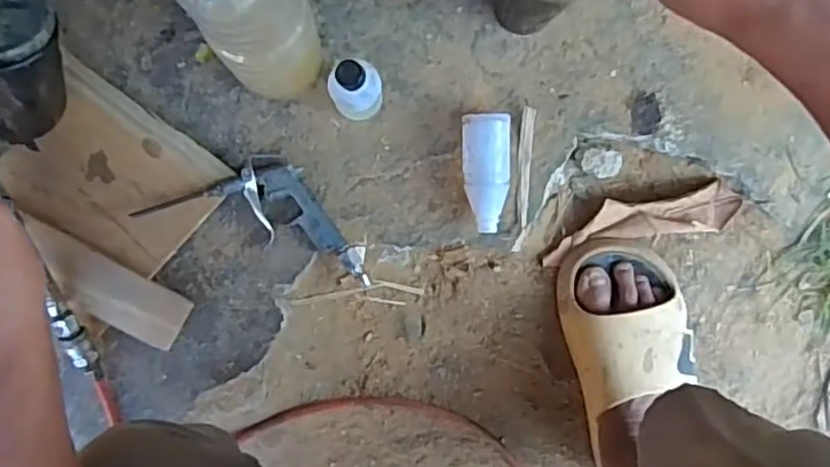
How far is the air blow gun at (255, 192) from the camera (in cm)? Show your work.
Edge pixels: (133, 212), (371, 284)
Actual size ≈ 21.5 cm
Size in the image = sqrt((371 - 133)^2 + (284 - 212)^2) = 249 px
Focal length ≈ 690 px
Depth = focal length * actual size / size in the image = 690 * 21.5 / 249 = 59.6 cm
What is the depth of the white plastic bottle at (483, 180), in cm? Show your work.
Edge pixels: (486, 113), (486, 234)
Actual size ≈ 10.5 cm
Size in the image = 234 - 113 = 121 px
Depth = focal length * actual size / size in the image = 690 * 10.5 / 121 = 59.9 cm
